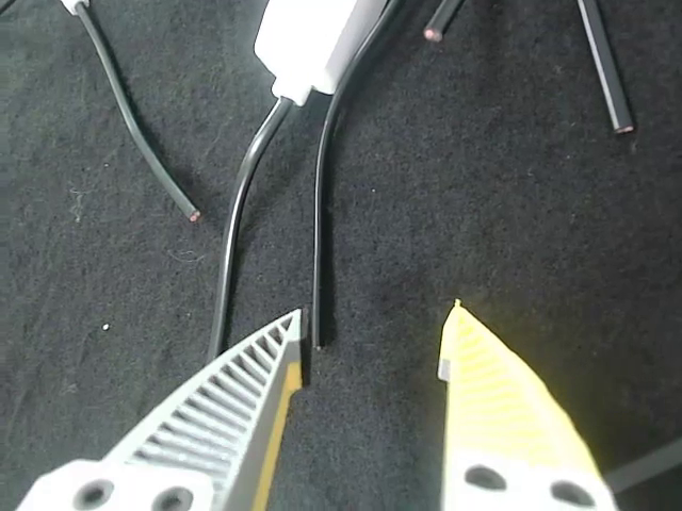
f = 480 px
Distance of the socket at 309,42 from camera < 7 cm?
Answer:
No
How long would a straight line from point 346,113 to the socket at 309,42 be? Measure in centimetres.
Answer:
That's roughly 2.5 cm.
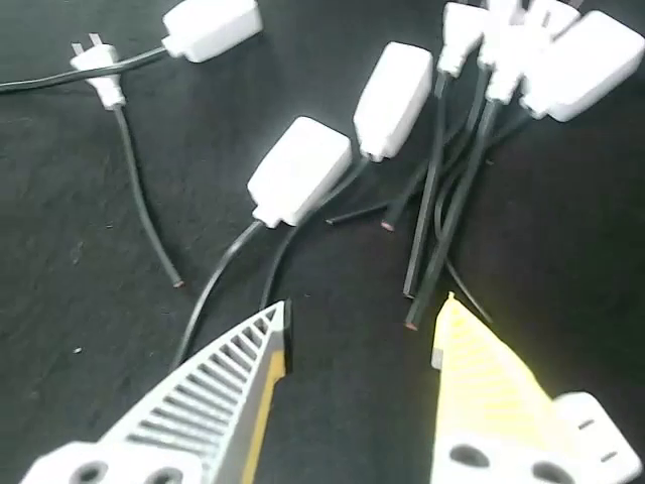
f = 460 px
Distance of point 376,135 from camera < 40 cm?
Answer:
Yes
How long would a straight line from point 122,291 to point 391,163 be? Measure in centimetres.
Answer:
That's roughly 14.0 cm.
